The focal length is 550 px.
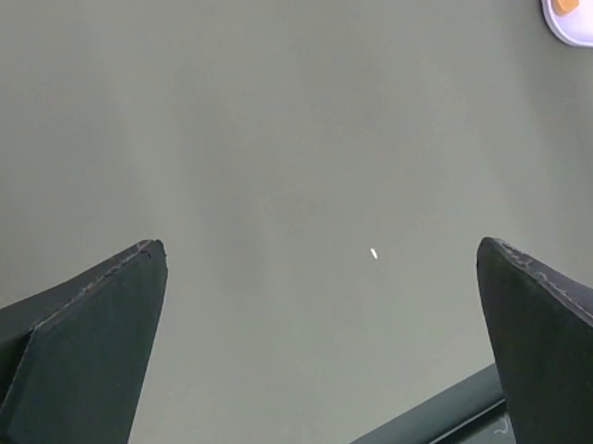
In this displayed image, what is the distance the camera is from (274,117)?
1.277 ft

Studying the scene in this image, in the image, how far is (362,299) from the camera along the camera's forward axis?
0.405 metres

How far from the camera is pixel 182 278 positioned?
0.362 m

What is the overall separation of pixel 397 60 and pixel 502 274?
13.08 inches

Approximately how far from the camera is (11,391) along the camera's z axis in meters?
0.080

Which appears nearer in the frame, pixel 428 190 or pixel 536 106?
pixel 428 190

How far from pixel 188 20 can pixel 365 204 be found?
184mm

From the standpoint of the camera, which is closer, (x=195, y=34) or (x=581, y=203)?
(x=195, y=34)

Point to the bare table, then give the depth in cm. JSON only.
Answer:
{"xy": [281, 56], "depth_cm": 39.4}

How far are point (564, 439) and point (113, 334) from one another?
8.9 cm

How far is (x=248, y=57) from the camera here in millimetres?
385

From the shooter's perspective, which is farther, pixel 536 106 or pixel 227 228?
pixel 536 106

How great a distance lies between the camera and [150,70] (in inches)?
14.25

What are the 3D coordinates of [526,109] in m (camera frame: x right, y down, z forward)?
(0.203, -0.099, 0.467)

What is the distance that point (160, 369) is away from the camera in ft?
1.165

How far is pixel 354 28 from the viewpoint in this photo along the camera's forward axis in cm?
41.5

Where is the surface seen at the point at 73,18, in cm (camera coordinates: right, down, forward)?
(-14.4, -13.1, 34.7)

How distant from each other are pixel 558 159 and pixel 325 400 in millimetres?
292
